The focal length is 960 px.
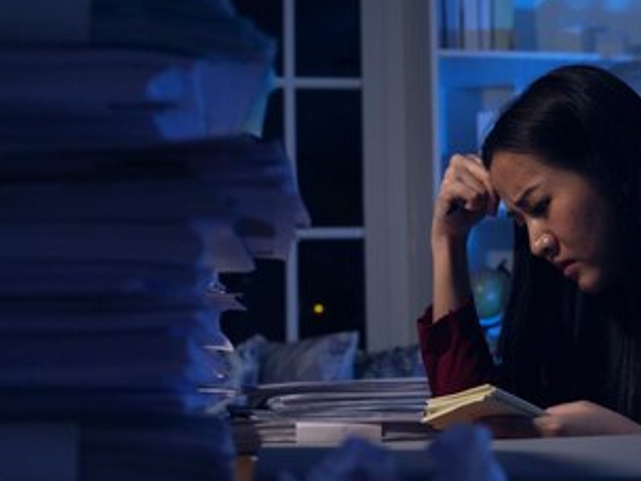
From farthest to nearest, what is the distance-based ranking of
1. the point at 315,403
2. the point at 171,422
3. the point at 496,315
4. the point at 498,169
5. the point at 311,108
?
the point at 311,108, the point at 496,315, the point at 498,169, the point at 315,403, the point at 171,422

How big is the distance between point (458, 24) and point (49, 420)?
319cm

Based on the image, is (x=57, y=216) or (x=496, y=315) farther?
(x=496, y=315)

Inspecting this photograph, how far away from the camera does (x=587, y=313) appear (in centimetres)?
134

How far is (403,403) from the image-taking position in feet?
3.24

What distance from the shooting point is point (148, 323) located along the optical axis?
1.18 feet

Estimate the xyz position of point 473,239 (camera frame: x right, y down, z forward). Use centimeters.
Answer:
(58, 0, 361)

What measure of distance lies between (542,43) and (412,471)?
11.7 ft

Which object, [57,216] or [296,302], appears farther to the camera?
[296,302]

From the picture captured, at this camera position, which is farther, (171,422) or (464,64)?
(464,64)

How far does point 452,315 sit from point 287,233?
3.45ft

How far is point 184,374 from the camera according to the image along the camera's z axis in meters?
0.36

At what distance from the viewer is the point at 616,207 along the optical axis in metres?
1.21

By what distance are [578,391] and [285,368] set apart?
1967 mm

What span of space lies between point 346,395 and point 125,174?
667 mm

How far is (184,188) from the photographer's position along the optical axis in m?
0.36

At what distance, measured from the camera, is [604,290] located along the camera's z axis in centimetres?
127

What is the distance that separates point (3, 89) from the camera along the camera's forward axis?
37 centimetres

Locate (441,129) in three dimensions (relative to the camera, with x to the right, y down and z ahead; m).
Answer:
(0.47, -0.42, 3.66)

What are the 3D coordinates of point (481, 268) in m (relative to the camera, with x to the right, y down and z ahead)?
(0.58, 0.10, 3.43)

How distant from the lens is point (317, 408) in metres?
0.97

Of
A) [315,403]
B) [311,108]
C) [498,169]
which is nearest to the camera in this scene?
[315,403]

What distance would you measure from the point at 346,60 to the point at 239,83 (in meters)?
3.53
